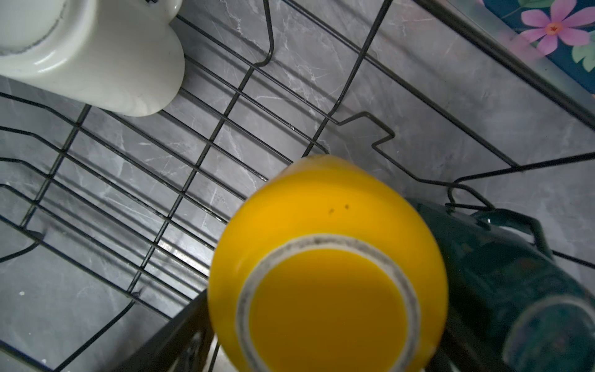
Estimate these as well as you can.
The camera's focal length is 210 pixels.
After a horizontal flip of the picture, would the dark green mug @ <523, 305> sit further to the left or right than the white mug @ <100, 52>?
=> Left.
Viewed from the camera, which direction does the dark green mug @ <523, 305> move if it trades places with the white mug @ <100, 52>: right or left?
=> Left.
